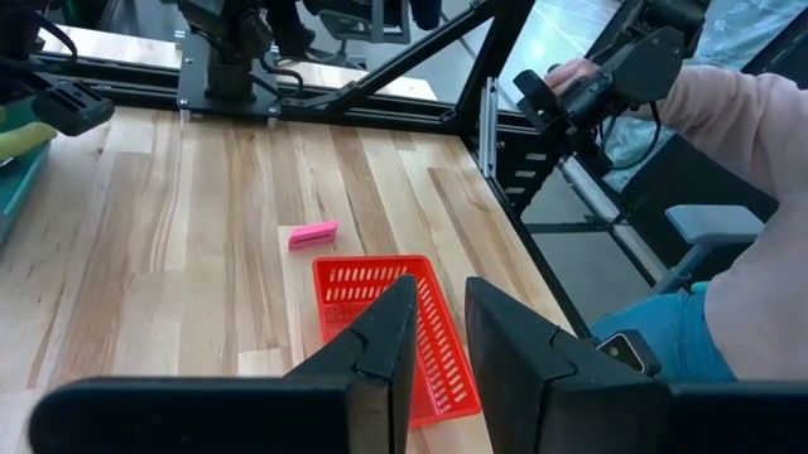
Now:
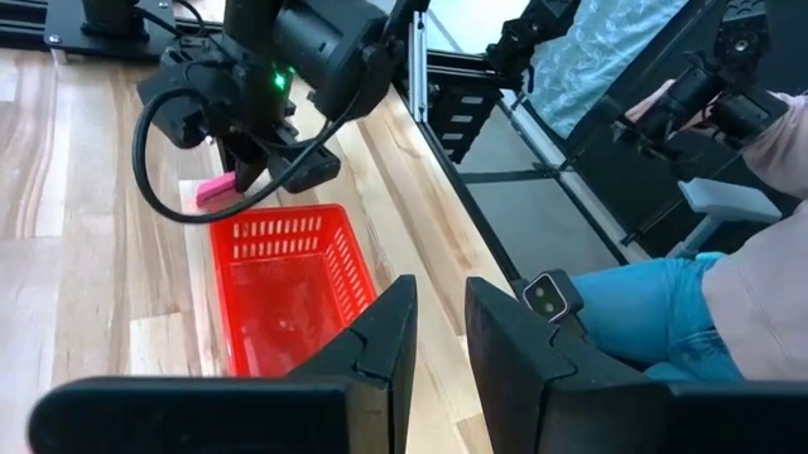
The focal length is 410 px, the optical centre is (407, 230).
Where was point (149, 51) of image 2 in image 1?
[255, 110]
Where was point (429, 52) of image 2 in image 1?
[499, 112]
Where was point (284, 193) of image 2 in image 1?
[369, 244]
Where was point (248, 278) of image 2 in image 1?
[338, 318]
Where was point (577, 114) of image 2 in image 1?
[632, 167]
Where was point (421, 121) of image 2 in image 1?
[489, 177]
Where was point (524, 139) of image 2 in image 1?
[576, 191]
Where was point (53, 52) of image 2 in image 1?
[181, 111]
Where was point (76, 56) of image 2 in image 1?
[198, 114]
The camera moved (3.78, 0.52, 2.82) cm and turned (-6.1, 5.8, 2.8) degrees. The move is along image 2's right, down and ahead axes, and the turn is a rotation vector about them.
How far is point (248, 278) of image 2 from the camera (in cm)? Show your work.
Match in image 1: (338, 318)
Lens distortion: small
Without the rotation = (338, 318) rotated by (6.1, -5.8, -2.8) degrees = (299, 279)
Parallax in x = 299 - 248 = 51 px
Pixels from centre = 299 - 407 = -108 px
Depth = (focal length * move right - pixels from centre * move ahead) / parallax = (410 * 3.78 - (-108) * 2.82) / 51 = (1549.8 - (-304.56)) / 51 = 1854.36 / 51 = 36.4 cm
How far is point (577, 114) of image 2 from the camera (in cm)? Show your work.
Match in image 1: (632, 167)
Lens distortion: small
Without the rotation = (632, 167) rotated by (6.1, -5.8, -2.8) degrees = (581, 116)
Parallax in x = 581 - 577 = 4 px, too small to triangulate
Estimated depth ≈ 235.4 cm
